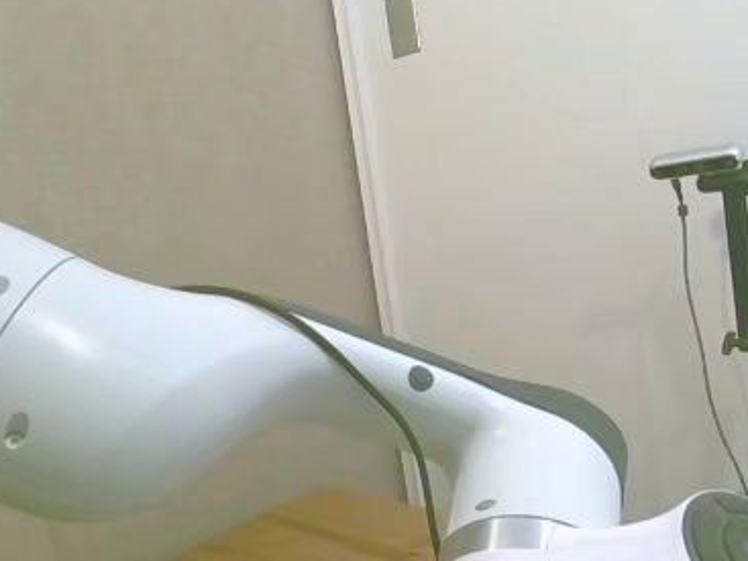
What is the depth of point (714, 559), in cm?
34.4
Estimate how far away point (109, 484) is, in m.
0.319
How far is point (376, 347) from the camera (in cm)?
42.1
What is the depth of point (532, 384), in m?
0.451
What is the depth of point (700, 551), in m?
0.345
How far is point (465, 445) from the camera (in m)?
0.445
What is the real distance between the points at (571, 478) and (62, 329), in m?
0.244
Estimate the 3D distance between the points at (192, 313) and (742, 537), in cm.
26.3
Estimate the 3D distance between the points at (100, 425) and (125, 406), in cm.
1.1
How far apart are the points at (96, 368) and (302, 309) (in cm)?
12.6
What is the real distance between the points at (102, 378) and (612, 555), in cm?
22.8
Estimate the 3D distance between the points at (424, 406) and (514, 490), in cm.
6.8
